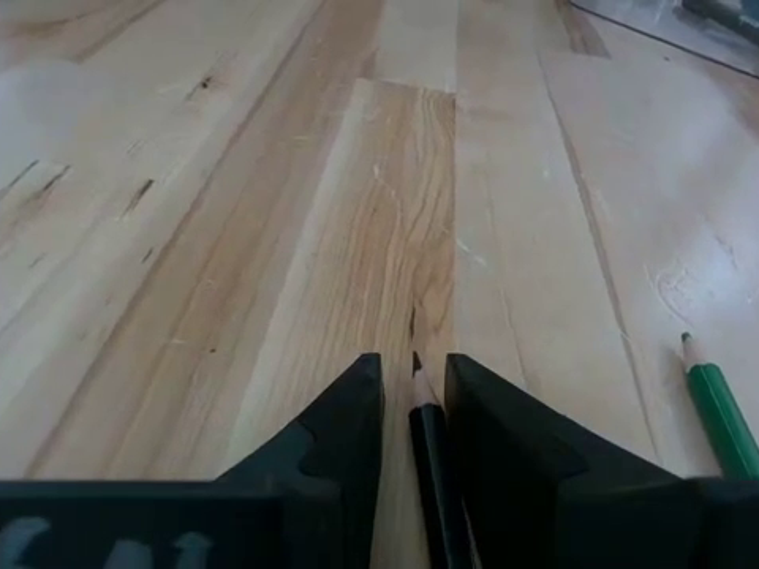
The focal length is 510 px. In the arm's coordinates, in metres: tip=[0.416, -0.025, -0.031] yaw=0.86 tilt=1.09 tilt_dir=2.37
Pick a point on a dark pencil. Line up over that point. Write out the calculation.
Dark pencil: pixel (421, 435)
Where the gripper would land: (403, 393)
Offset right in the image: about 0.003 m
Offset up in the image: about -0.009 m
Image right, in the arm's axes = (cos(yaw), sin(yaw)) = (cos(0.86), sin(0.86)) = (0.652, 0.758)
Image up, in the arm's axes = (-sin(yaw), cos(yaw)) = (-0.758, 0.652)
Move = offset right * image right + offset up * image up = 0.003 * (0.652, 0.758) + (-0.009) * (-0.758, 0.652) = (0.009, -0.004) m
New position = tip + move = (0.416, -0.025) + (0.009, -0.004) = (0.425, -0.029) m
Distance to move = sqrt(0.009^2 + (-0.004)^2) = 0.010 m
Lined up already (within 0.02 m)? 0.010 < 0.02, so yes
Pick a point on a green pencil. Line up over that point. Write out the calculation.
Green pencil: pixel (718, 419)
Where the gripper would land: (403, 393)
Offset right in the image: about 0.074 m
Offset up in the image: about -0.003 m
Image right, in the arm's axes = (cos(yaw), sin(yaw)) = (cos(0.86), sin(0.86)) = (0.652, 0.758)
Image up, in the arm's axes = (-sin(yaw), cos(yaw)) = (-0.758, 0.652)
Move = offset right * image right + offset up * image up = 0.074 * (0.652, 0.758) + (-0.003) * (-0.758, 0.652) = (0.051, 0.054) m
New position = tip + move = (0.416, -0.025) + (0.051, 0.054) = (0.467, 0.029) m
Distance to move = sqrt(0.051^2 + 0.054^2) = 0.074 m
Lined up already (within 0.02 m)? 0.074 >= 0.02, so no
